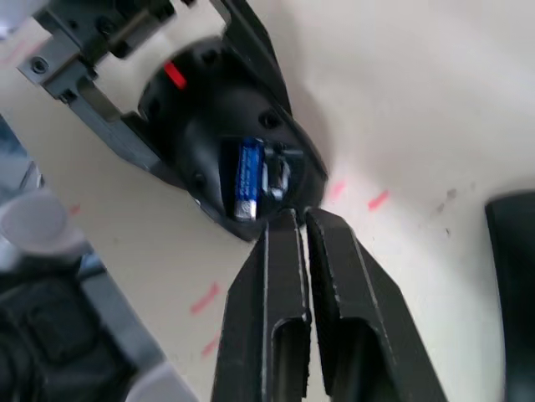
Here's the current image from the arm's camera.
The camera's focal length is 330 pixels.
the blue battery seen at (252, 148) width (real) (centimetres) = 1.2
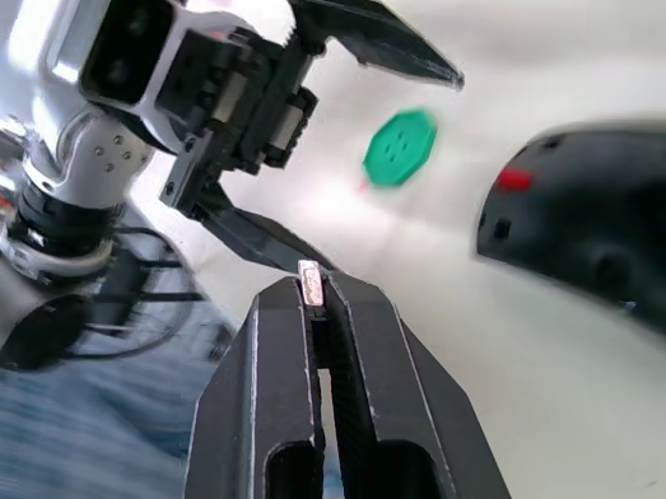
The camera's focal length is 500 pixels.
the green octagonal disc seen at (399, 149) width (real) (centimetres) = 4.6
